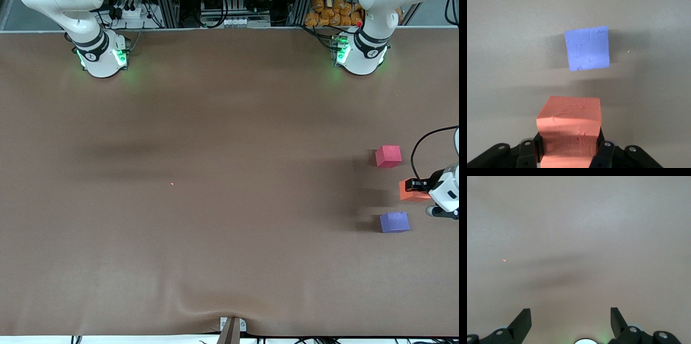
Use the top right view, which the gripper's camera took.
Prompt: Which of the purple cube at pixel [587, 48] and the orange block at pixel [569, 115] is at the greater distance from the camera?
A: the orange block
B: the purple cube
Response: B

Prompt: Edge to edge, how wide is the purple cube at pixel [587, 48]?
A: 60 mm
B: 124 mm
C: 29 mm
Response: A

